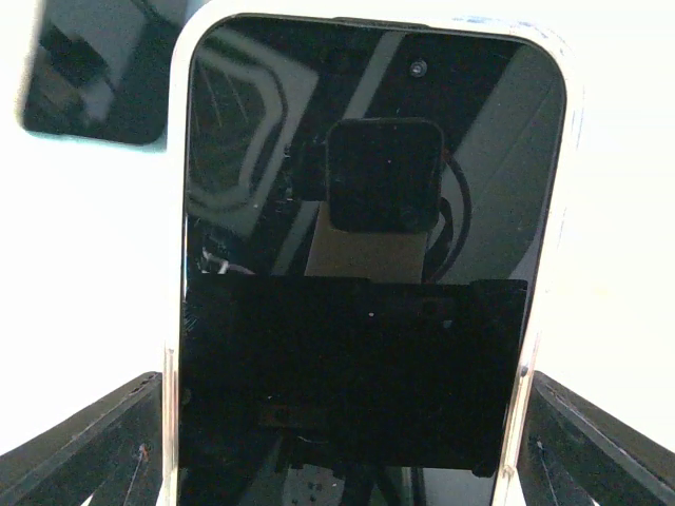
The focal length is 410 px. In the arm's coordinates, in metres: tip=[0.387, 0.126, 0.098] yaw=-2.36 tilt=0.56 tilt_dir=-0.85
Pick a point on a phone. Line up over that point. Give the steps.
Phone: pixel (369, 160)
Spot straight below the gripper: (340, 394)
Offset right in the image ≈ 0.005 m
Offset up in the image ≈ 0.047 m
Image right, in the arm's axes = (cos(yaw), sin(yaw)) = (cos(-2.36), sin(-2.36)) = (-0.710, -0.704)
Image up, in the arm's axes = (-sin(yaw), cos(yaw)) = (0.704, -0.710)
Move = offset right · image right + offset up · image up = 0.005 · (-0.710, -0.704) + 0.047 · (0.704, -0.710) = (0.030, -0.037) m
New position = tip + move = (0.387, 0.126) + (0.030, -0.037) = (0.417, 0.089) m
Distance to move = √(0.030² + (-0.037)²) = 0.048 m
Lined up already (within 0.02 m)? 0.048 ≥ 0.02, so no
